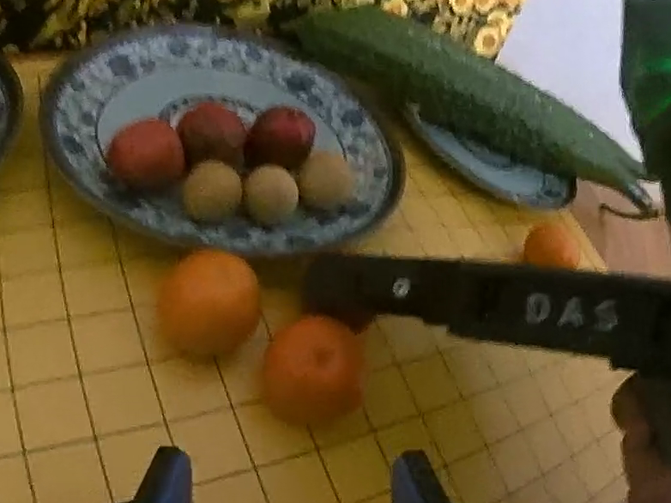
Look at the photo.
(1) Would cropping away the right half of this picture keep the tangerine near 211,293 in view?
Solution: Yes
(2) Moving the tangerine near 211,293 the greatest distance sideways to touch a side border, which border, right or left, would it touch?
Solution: Right
